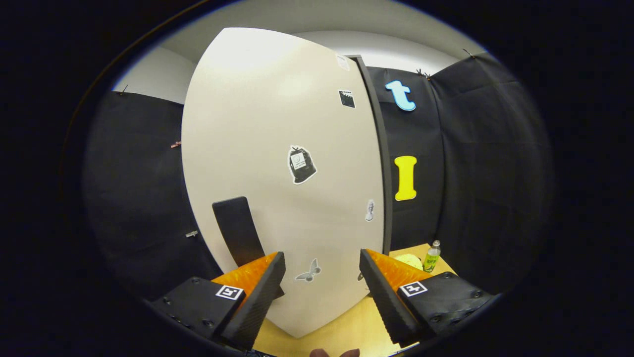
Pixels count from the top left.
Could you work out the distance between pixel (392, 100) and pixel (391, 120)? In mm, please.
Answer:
178 millimeters
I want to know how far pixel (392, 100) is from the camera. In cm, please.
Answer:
93.0 centimeters
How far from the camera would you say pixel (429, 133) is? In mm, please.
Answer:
970 millimeters
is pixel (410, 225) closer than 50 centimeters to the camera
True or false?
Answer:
false
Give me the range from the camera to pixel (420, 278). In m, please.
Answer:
0.074 meters
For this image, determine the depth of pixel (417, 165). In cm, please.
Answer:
102.8 centimeters
